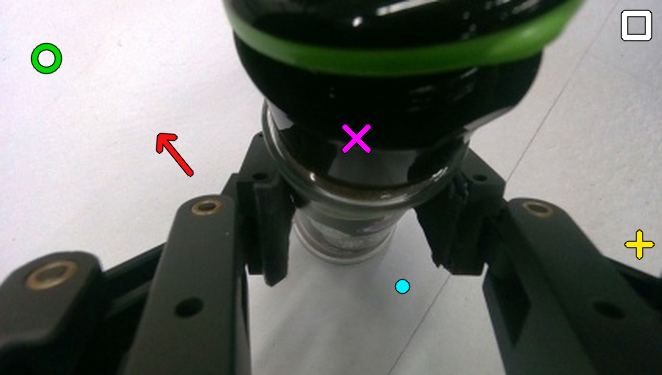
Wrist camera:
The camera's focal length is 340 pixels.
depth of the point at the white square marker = 19 cm
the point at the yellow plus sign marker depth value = 14 cm
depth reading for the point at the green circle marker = 17 cm
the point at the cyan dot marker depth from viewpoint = 13 cm
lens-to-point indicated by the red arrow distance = 15 cm
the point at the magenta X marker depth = 4 cm
